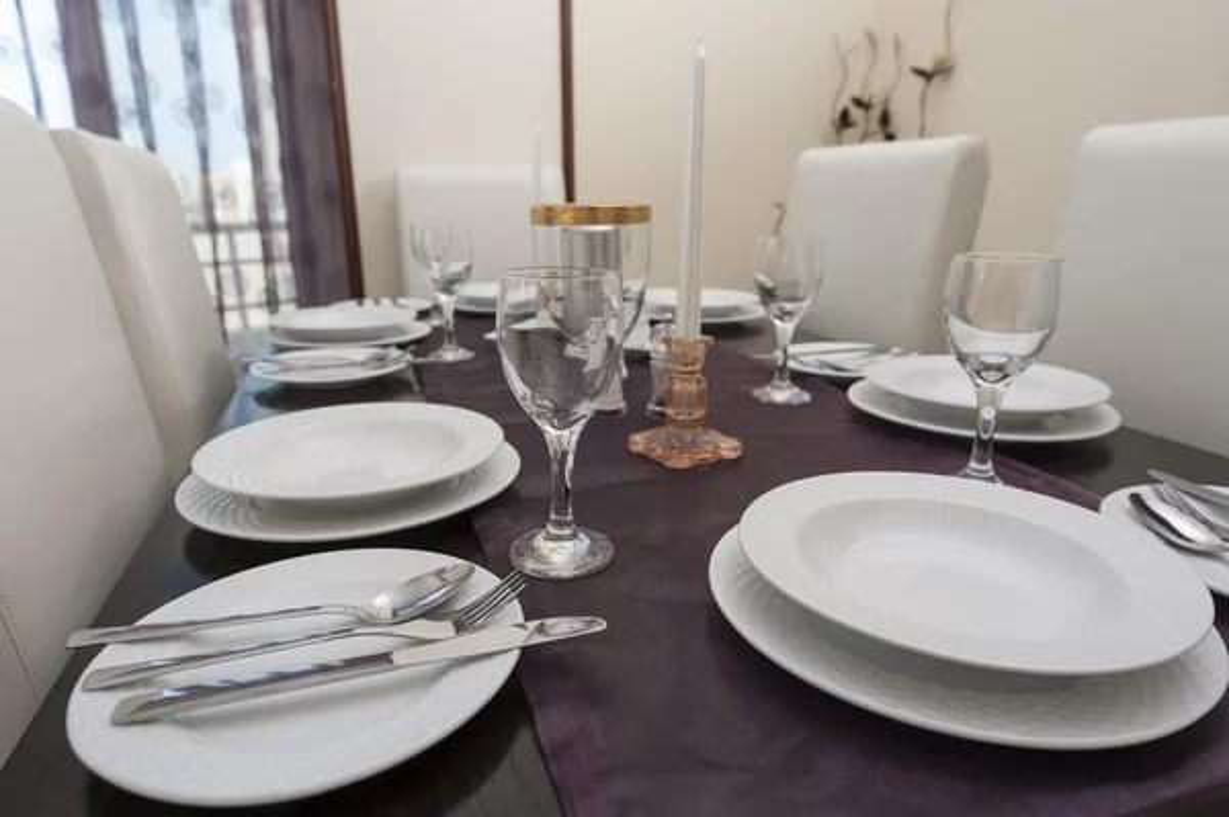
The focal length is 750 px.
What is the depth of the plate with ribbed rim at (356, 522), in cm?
54.3
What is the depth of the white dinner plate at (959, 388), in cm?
81.3
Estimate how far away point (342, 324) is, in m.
1.226
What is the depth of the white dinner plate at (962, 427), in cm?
75.2
